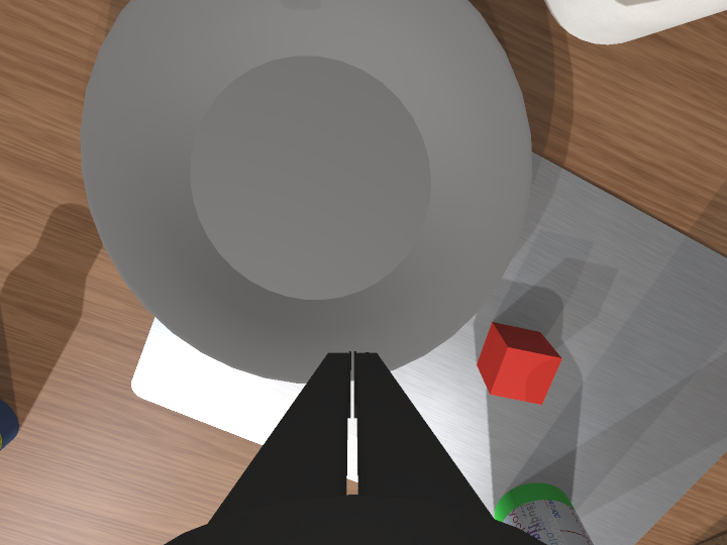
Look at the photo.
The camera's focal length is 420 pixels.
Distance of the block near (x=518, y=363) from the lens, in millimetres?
241
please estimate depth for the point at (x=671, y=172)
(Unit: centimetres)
23.7
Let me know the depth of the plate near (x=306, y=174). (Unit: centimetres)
23.4
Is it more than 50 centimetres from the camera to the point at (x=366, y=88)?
No
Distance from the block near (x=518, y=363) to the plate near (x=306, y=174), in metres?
0.161
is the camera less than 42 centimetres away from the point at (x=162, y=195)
Yes
